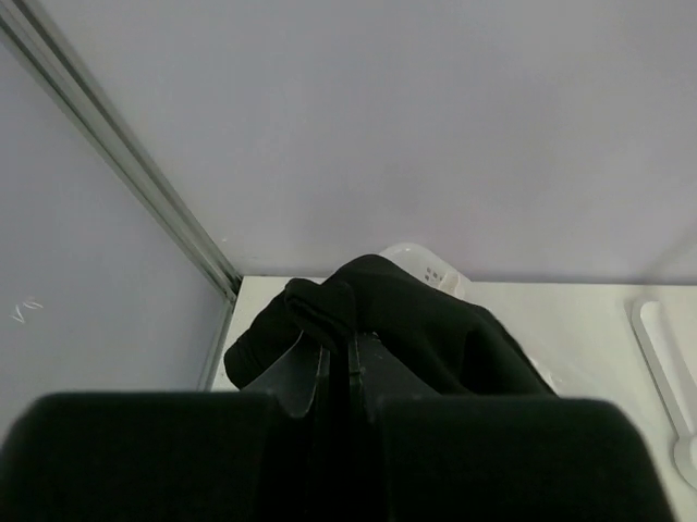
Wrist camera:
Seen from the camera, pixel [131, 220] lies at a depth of 18.9 inches.
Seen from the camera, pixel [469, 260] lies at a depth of 22.5 inches.
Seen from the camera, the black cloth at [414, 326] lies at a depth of 5.2 inches.
